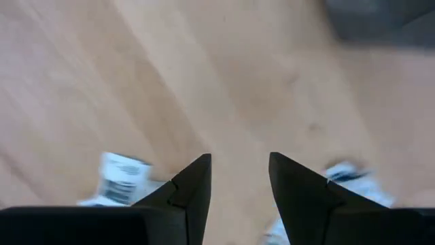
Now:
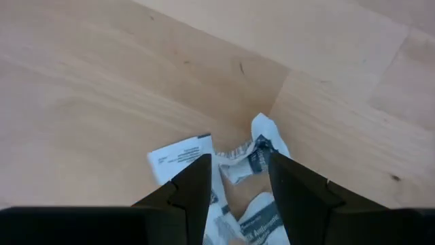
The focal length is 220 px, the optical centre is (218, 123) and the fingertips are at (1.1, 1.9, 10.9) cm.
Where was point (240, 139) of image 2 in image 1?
[166, 176]
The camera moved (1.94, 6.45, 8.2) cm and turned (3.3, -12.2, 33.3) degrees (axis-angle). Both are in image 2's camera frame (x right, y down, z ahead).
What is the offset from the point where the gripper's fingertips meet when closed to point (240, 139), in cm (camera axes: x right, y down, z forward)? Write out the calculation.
In image 1: (166, 176)
Lens distortion: small
Without the rotation = (166, 176) rotated by (-3.3, 12.2, -33.3) degrees = (252, 195)
Shift in y = 195 - 139 = 56 px
Pixels from centre = 195 - 123 = 72 px
Depth = (focal length * move down - pixels from centre * move ahead) / shift = (220 * 6.45 - 72 * 8.2) / 56 = (1419 - 590.4) / 56 = 828.6 / 56 = 14.8 cm
Right of the camera = (x - centre x) * depth / focal length = (240 - 218) * 14.8 / 220 = 1.5 cm
Down from the camera = (y - centre y) * depth / focal length = (139 - 123) * 14.8 / 220 = 1.1 cm
Offset = (right, down, depth) - fingertips = (1.5, 1.1, 14.8) - (1.1, 1.9, 10.9) = (0.4, -0.8, 3.9) cm
Would the fingertips close on that exact spot? no
